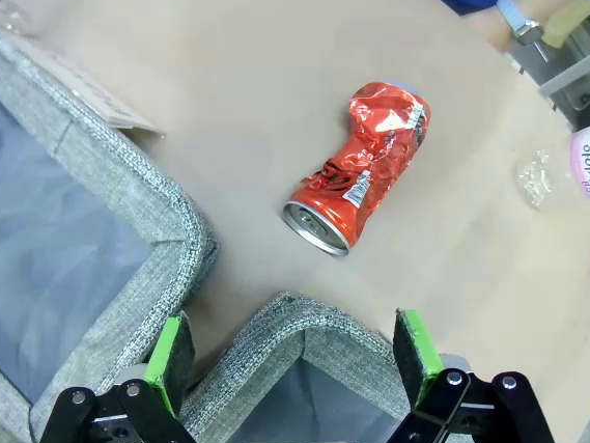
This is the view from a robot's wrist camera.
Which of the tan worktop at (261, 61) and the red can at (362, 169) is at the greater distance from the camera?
That would be the tan worktop.

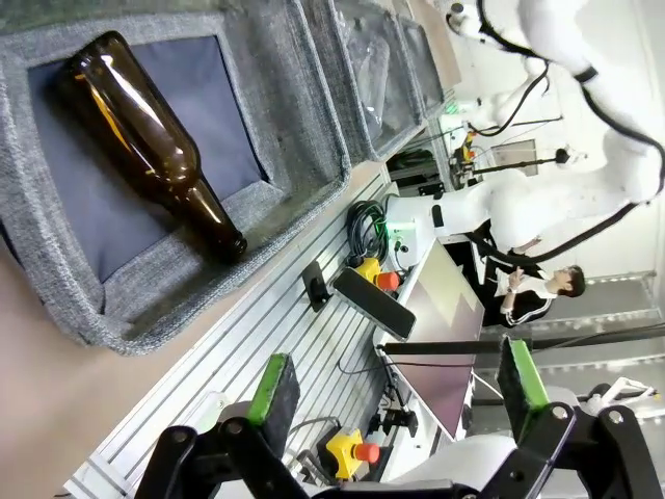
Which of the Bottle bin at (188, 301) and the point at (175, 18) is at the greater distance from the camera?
That would be the point at (175, 18).

